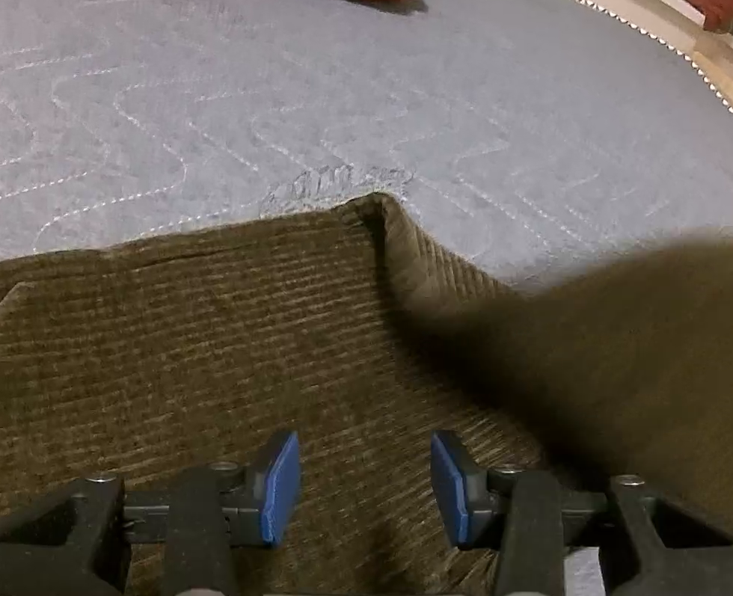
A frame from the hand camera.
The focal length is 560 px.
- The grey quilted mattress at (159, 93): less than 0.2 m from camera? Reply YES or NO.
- NO.
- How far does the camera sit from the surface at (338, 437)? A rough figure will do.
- That's 0.23 m.
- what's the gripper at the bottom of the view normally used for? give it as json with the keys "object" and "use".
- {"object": "gripper", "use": "grabbing and holding things"}
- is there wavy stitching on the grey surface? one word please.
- yes
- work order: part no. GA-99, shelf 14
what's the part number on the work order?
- it's GA-99
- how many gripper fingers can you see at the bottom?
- there are two gripper fingers.
